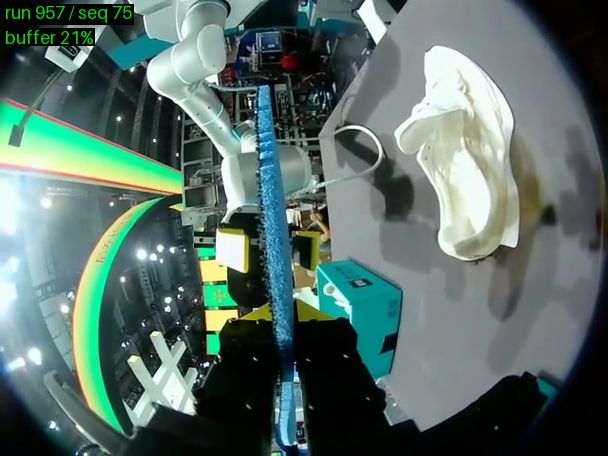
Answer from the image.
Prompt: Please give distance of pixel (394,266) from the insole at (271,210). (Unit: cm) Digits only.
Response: 47.4

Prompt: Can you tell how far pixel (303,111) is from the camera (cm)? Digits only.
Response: 233.5

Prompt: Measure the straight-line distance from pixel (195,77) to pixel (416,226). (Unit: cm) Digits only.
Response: 57.2

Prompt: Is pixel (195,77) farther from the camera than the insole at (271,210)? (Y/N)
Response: Y

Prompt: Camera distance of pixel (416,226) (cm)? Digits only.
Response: 36.2

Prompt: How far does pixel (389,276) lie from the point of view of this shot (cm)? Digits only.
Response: 48.9

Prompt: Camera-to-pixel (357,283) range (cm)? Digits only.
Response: 52.2

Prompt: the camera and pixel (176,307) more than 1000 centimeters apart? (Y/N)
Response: N

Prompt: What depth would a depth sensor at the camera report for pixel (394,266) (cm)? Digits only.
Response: 45.7

